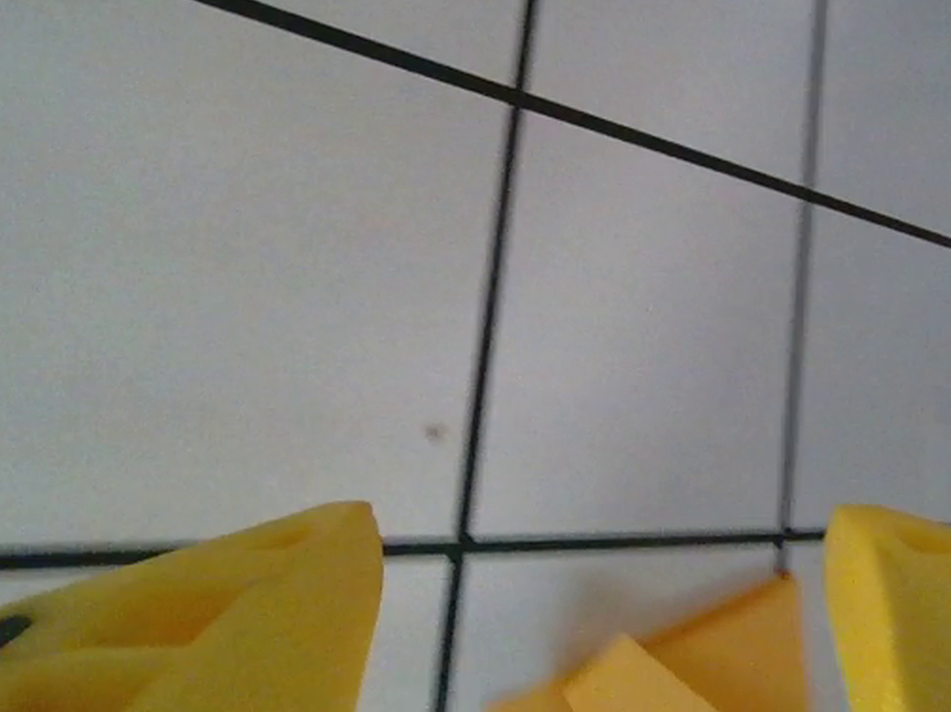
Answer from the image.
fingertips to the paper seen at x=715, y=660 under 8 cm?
no
